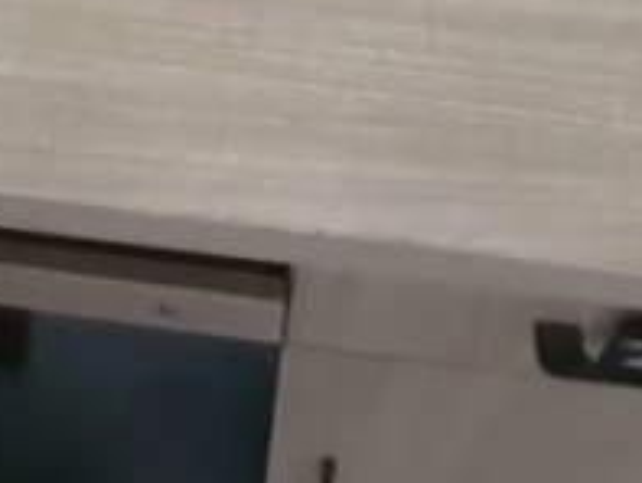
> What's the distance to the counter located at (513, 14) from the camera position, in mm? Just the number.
459
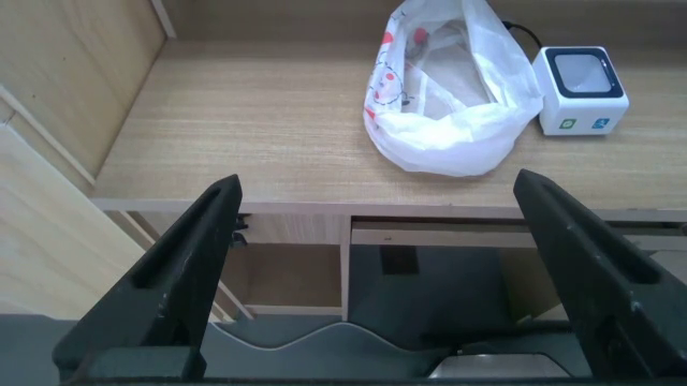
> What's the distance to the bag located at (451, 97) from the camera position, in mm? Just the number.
522
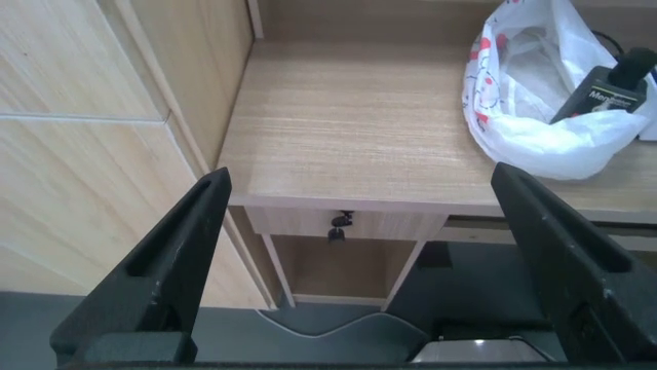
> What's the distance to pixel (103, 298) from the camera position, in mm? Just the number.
74
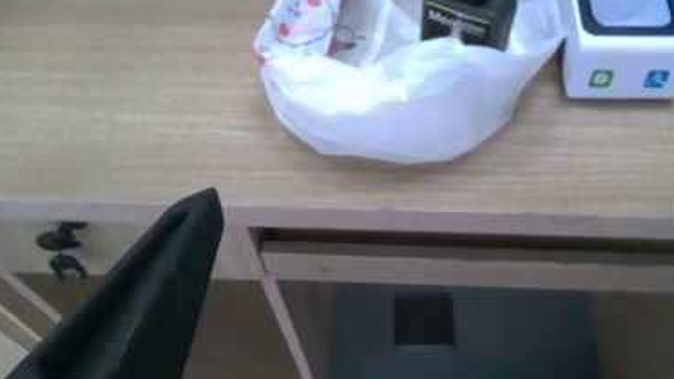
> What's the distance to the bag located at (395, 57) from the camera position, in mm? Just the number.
424
